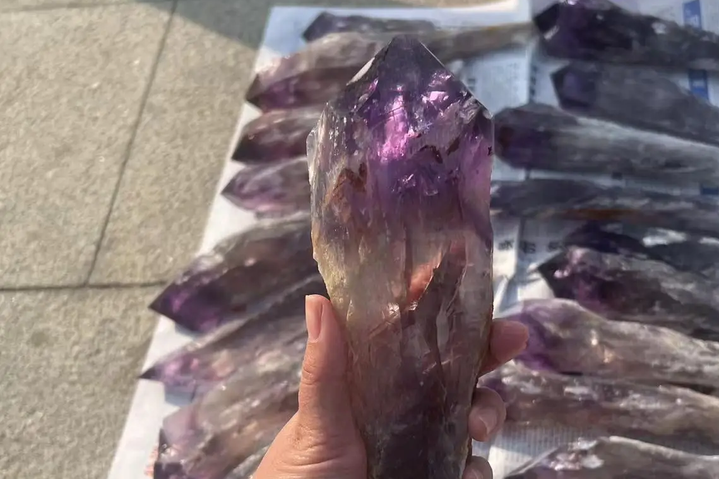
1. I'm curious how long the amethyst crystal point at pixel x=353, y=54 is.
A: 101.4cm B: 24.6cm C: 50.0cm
B
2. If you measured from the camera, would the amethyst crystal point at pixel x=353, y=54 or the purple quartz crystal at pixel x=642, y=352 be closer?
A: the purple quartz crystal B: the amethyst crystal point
A
